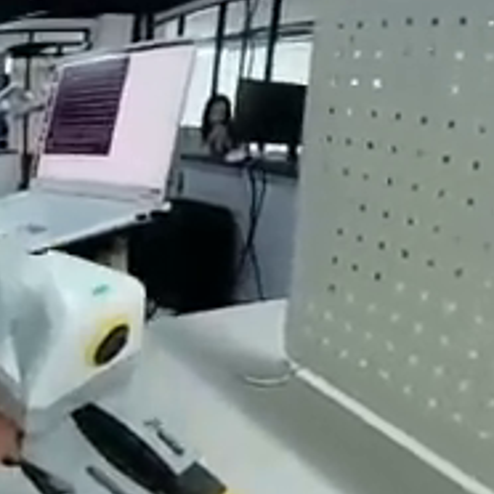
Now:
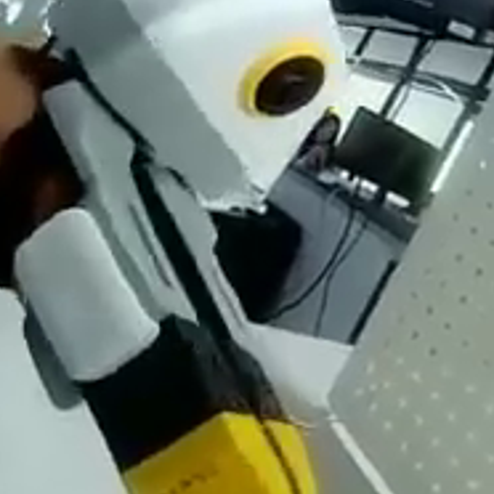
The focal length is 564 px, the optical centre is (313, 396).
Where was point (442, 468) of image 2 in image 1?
[428, 383]
